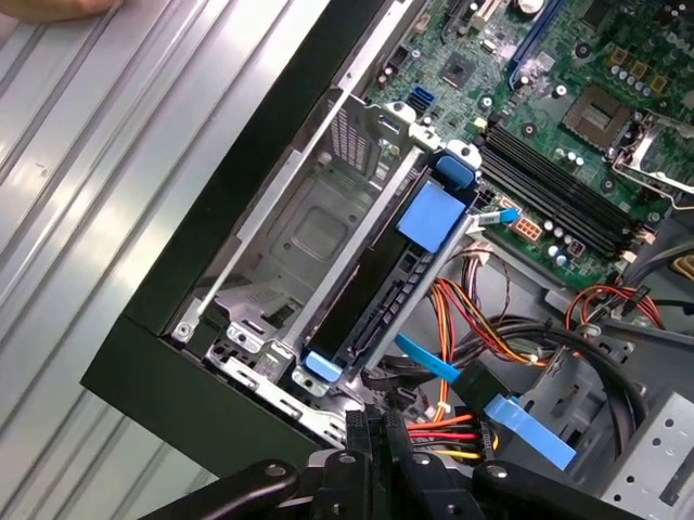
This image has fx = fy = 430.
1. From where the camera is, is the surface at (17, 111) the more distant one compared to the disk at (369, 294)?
yes
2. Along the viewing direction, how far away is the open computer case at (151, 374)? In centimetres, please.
17.8 centimetres.
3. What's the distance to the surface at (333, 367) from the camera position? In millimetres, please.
It's roughly 188 millimetres from the lens.
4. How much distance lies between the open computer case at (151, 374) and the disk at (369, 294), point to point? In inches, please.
About 3.9 inches apart.
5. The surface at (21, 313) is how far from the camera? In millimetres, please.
355 millimetres or so.
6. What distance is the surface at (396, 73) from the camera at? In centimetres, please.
It's roughly 32.6 centimetres from the lens.
